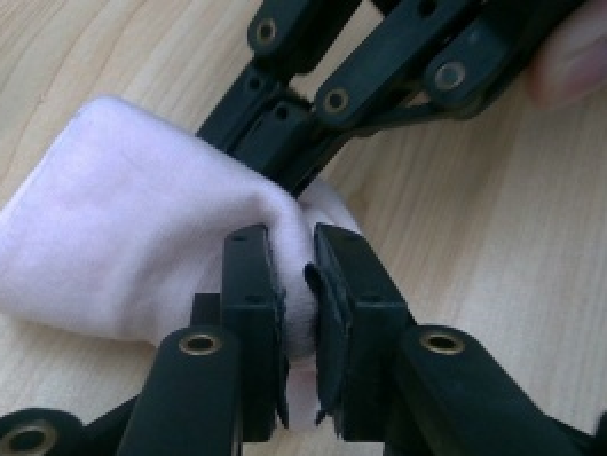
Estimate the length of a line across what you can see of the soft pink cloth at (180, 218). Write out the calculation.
True span ≈ 4.3 cm
Opposite edges: (136, 339), (208, 146)
Apparent span = √((208 - 136)² + (339 - 146)²) = 206 px
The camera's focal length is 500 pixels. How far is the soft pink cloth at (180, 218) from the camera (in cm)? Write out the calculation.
Depth = focal length · true span / apparent span = 500 · 4.3 / 206 = 10.4 cm
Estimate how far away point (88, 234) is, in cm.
11.0
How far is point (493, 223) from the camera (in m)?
0.150
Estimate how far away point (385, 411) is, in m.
0.078
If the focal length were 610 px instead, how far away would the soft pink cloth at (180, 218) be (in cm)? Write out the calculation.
Depth = focal length · true span / apparent span = 610 · 4.3 / 206 = 12.7 cm
